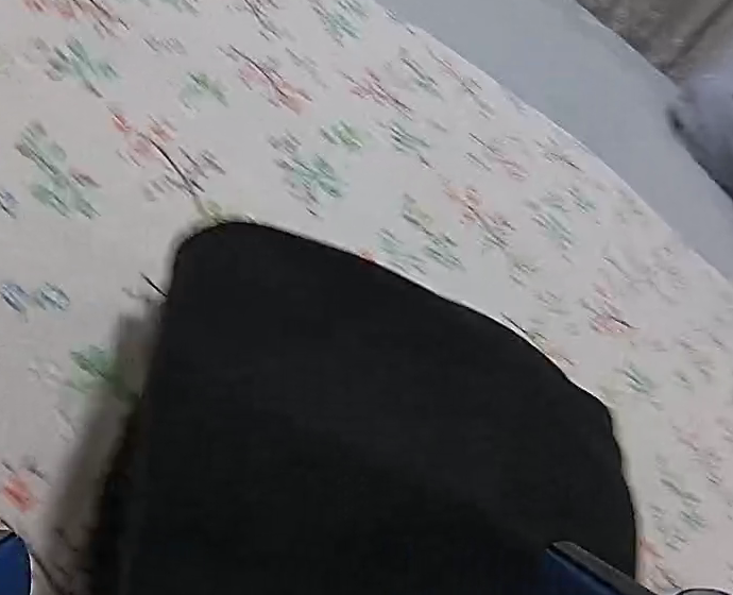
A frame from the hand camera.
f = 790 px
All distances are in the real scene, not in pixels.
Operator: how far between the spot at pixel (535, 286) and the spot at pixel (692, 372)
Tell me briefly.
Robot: 17.1 centimetres or so.
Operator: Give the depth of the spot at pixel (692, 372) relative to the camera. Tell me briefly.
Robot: Looks like 54.9 centimetres.
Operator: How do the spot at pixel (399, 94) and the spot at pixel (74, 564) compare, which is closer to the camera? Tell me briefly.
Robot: The spot at pixel (74, 564) is closest.
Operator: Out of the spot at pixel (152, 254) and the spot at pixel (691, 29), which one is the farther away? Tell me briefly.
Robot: The spot at pixel (691, 29) is further.
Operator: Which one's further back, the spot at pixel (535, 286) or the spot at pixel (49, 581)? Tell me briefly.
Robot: The spot at pixel (535, 286) is further.
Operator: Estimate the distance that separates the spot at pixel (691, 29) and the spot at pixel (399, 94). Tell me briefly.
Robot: It comes to 224.0 centimetres.
